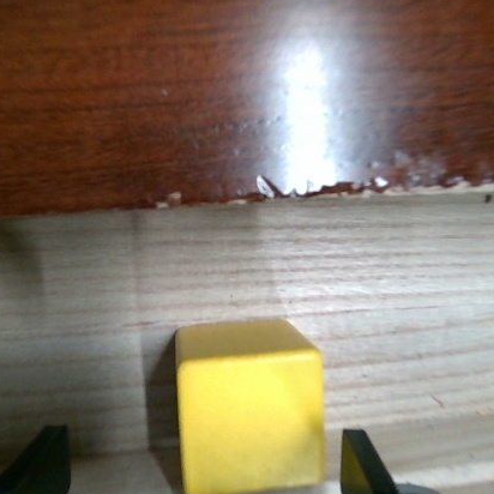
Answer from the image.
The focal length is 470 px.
Q1. Lateral offset, tool tip to the yellow block at <248, 404> (millimeters)?
A1. 14 millimeters right.

Q2. To point my fingers straight at the yellow block at <248, 404>, up or down in my image?
A2. Up.

